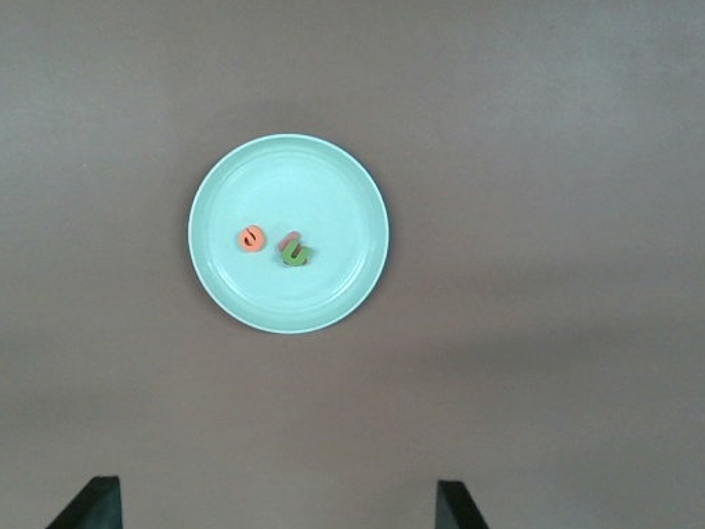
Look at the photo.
Q1. How would the gripper need to translate, in its own coordinates, for its tips to touch the blue plate located at 282,184? I need it in cm.
A1. Left 2.1 cm, up 12.9 cm and forward 39.0 cm

